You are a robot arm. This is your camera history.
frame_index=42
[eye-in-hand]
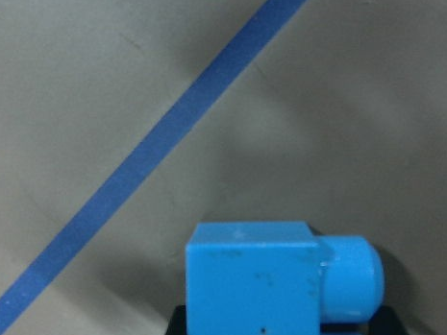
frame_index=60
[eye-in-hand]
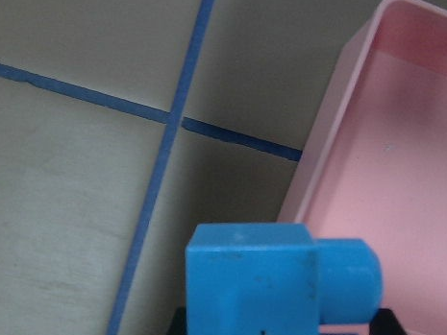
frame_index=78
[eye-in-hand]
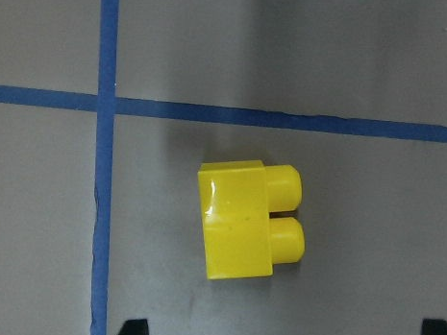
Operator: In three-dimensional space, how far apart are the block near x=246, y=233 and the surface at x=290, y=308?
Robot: 72 mm
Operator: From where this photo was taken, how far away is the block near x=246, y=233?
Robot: 246 mm
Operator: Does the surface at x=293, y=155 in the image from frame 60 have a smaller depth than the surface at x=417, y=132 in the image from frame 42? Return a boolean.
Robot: False
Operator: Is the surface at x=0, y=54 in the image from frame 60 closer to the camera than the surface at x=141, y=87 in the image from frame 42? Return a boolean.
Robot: False
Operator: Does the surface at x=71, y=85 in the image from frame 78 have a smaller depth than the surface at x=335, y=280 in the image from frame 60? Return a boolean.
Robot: False
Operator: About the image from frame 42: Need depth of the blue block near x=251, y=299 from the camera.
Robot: 123 mm
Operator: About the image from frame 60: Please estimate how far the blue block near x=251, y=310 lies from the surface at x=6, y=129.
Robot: 321 mm
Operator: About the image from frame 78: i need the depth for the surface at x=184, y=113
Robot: 267 mm
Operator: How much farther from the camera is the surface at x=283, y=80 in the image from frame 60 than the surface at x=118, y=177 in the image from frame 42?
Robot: 210 mm
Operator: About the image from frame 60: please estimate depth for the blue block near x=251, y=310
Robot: 122 mm
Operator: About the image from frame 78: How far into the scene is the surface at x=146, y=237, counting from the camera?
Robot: 280 mm
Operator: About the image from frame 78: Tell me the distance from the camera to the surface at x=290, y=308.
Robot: 283 mm
